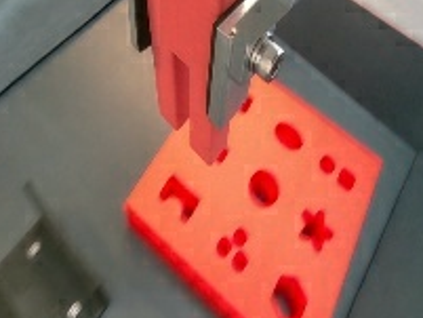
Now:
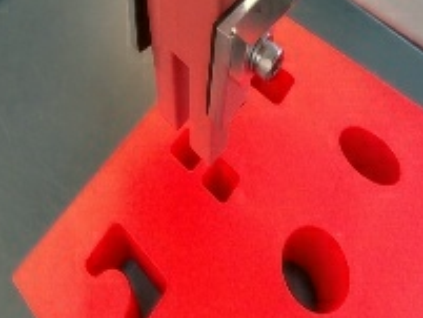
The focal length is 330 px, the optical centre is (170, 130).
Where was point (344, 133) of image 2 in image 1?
[278, 128]
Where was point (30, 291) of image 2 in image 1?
[134, 209]
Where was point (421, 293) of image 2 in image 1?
[309, 197]
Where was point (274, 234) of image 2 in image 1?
[246, 177]
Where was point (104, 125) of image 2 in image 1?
[146, 127]
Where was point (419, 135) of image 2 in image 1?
[313, 128]
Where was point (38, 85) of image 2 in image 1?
[102, 104]
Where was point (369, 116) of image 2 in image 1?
[290, 119]
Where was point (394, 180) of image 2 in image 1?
[301, 150]
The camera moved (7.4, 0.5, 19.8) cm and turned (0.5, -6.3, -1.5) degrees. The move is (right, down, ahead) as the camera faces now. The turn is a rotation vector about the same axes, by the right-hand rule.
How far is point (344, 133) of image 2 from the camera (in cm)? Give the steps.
In image 1: (278, 128)
Lens distortion: small
Corrected for the turn = (278, 128) rotated by (-0.5, 6.3, 1.5) degrees = (320, 134)
Shift in x = 320 − 344 = -24 px
Pixels from centre = 320 − 170 = 150 px
Depth = (focal length × move right − pixels from centre × move ahead) / shift = (330 × 7.4 − 150 × 19.8) / (-24) = (2442 − 2970) / (-24) = -528 / (-24) = 22.0 cm
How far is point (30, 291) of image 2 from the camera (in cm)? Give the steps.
In image 1: (134, 209)
Lens distortion: small, but non-square pixels can throw off triangulation
Depth by eye ≈ 17.7 cm
